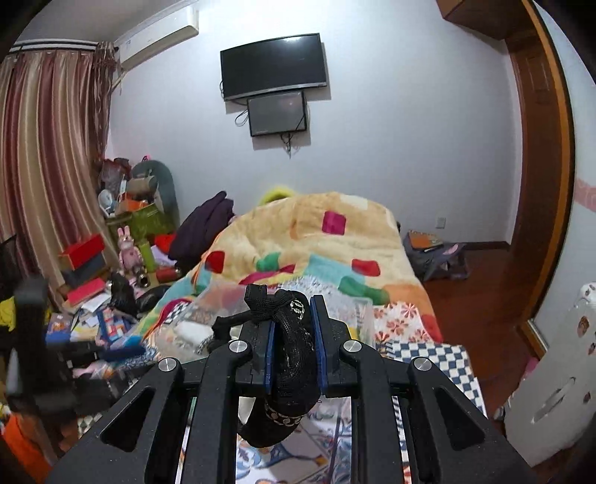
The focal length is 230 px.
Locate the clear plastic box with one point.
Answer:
[231, 305]

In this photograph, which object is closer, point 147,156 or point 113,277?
point 113,277

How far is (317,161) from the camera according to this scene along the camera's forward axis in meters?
1.54

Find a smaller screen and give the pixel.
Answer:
[278, 114]

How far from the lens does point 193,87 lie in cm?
137.0

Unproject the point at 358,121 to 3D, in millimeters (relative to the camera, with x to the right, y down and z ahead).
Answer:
(457, -863, 1366)

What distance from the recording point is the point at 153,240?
1242mm

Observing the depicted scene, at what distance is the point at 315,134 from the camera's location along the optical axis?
1.46 metres

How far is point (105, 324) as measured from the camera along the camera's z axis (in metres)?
0.61

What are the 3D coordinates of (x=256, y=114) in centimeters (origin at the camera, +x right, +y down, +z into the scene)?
(-23.5, -90.5, 136.8)

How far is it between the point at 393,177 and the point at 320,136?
23.47 inches

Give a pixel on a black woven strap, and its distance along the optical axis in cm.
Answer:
[291, 357], 8.5 cm

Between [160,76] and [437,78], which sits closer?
[437,78]

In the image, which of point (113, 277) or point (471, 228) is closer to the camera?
point (113, 277)

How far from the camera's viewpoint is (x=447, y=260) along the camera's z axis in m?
1.23

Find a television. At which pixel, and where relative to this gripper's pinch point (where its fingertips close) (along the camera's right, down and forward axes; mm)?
(274,67), offset (-117, -1253, 1079)

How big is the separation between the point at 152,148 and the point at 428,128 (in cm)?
222.9

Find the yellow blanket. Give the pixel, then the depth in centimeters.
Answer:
(298, 238), 81.4 centimeters

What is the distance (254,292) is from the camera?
4.01 inches

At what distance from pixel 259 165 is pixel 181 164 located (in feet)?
2.23

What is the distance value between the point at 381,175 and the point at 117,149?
2.42m

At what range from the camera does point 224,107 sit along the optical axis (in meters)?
1.43
